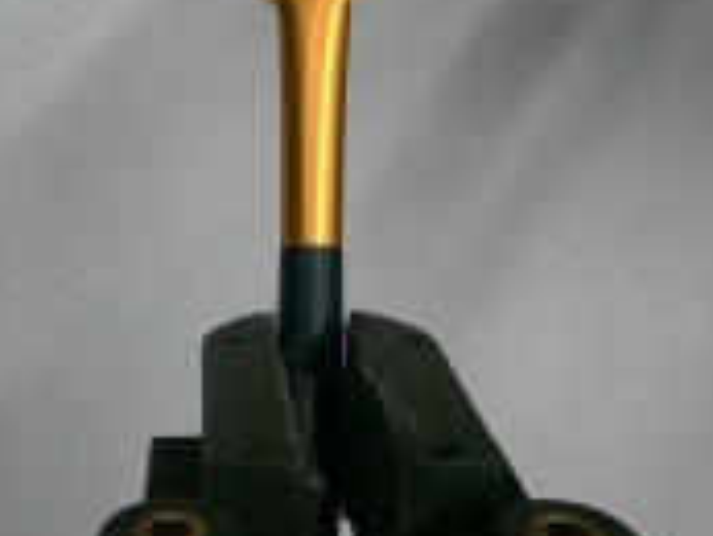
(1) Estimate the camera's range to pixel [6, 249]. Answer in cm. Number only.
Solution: 20.6
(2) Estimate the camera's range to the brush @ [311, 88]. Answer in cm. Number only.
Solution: 8.9
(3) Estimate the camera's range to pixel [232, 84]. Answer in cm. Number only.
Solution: 24.9
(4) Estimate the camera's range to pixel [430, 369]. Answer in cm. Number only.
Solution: 9.0
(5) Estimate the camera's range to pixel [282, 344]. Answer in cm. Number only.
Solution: 9.3
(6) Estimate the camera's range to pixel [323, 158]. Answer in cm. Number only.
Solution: 9.0
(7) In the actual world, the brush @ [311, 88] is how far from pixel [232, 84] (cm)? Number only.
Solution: 16.7
